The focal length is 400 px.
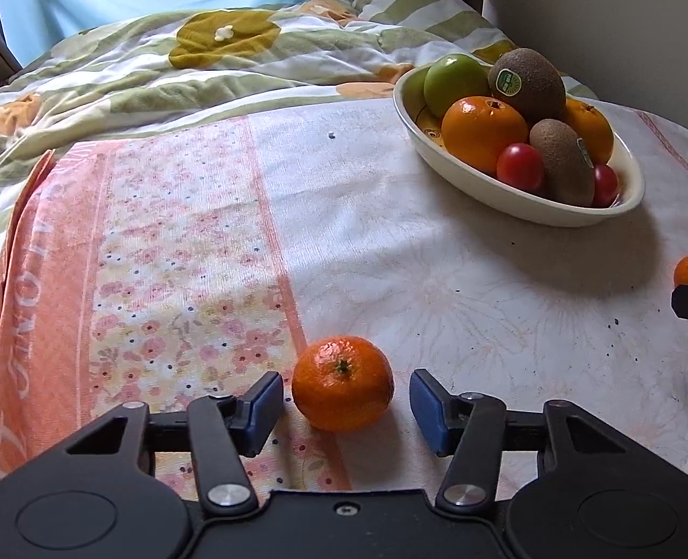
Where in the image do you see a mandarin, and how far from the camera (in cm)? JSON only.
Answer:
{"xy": [343, 382], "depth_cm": 14.0}

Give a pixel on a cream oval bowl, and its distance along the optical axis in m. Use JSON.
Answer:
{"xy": [567, 217], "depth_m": 0.203}

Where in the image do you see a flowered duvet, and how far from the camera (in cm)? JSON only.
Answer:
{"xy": [149, 57], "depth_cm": 74.5}

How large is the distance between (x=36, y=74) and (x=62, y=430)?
1194 millimetres

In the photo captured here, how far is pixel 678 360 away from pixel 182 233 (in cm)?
31.2

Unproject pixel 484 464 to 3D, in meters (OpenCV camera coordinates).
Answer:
(0.028, 0.036, 0.069)

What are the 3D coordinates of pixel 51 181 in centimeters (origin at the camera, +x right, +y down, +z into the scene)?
(-22.5, -7.6, 24.0)

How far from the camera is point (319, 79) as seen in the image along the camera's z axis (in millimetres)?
698

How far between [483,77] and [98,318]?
297mm

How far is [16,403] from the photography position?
0.138 meters

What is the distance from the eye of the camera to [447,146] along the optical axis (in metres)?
0.247

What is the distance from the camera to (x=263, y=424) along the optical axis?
11.4cm

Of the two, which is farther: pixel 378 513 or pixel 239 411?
pixel 239 411

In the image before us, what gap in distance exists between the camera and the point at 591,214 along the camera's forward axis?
0.196 m

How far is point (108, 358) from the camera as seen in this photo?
0.556 feet

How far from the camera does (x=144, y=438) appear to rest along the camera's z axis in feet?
0.259

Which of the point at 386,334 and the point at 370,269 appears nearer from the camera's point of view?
the point at 386,334

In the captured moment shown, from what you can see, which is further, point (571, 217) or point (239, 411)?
point (571, 217)

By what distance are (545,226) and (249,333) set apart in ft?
0.637

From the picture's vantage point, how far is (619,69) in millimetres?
771
